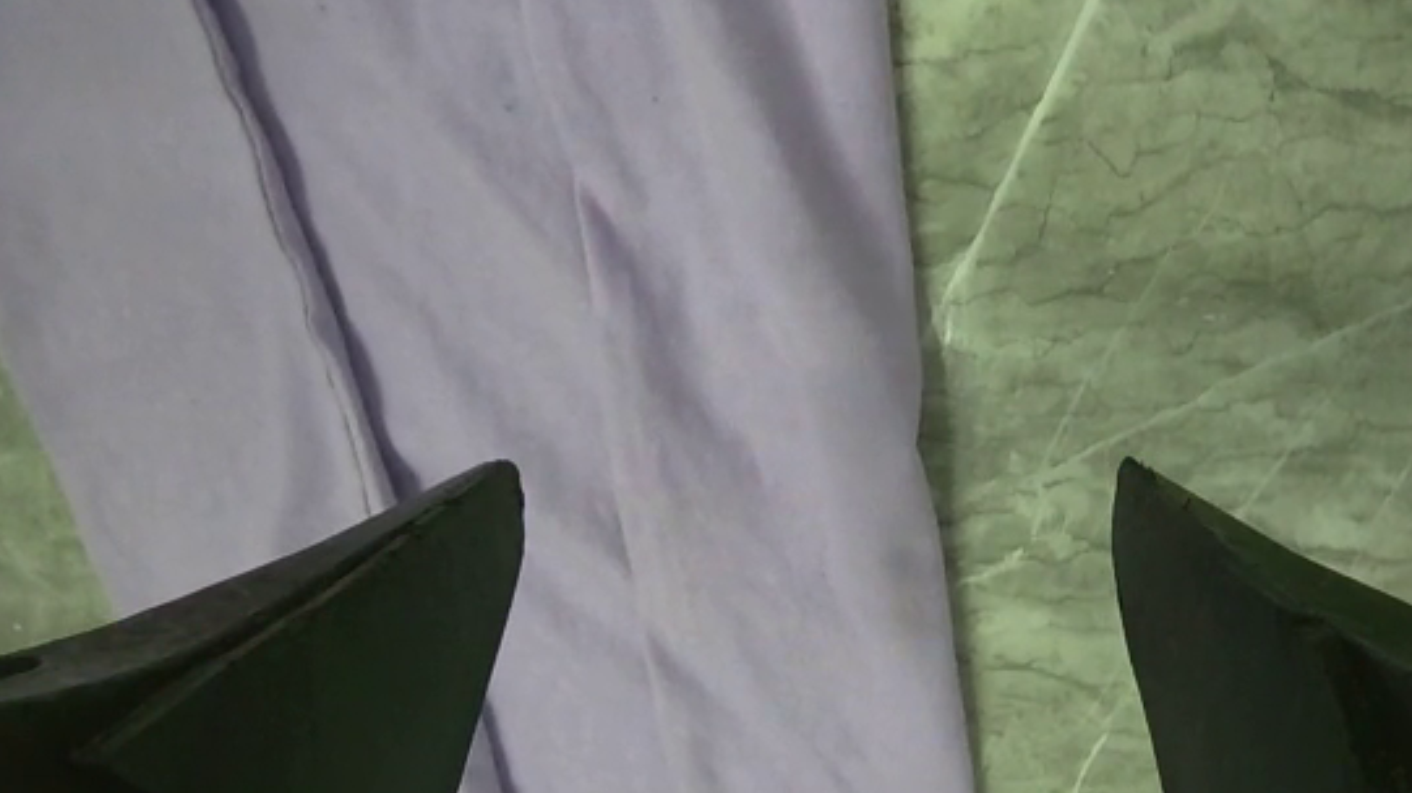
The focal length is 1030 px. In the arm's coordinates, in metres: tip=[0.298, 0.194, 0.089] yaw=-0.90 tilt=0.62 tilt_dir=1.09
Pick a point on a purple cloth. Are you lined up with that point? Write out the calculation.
Purple cloth: pixel (442, 79)
Where the gripper would land, going straight down: (928, 341)
Gap right in the picture ≈ -0.109 m
Gap up in the picture ≈ 0.054 m
Picture right, in the arm's axes = (cos(yaw), sin(yaw)) = (cos(-0.90), sin(-0.90)) = (0.622, -0.783)
Picture up, in the arm's axes = (-sin(yaw), cos(yaw)) = (0.783, 0.622)
Move = gap right · picture right + gap up · picture up = -0.109 · (0.622, -0.783) + 0.054 · (0.783, 0.622) = (-0.026, 0.119) m
New position = tip + move = (0.298, 0.194) + (-0.026, 0.119) = (0.272, 0.313) m
Distance to move = √((-0.026)² + 0.119²) = 0.122 m
Lined up (within 0.02 m)? 0.122 ≥ 0.02, so no
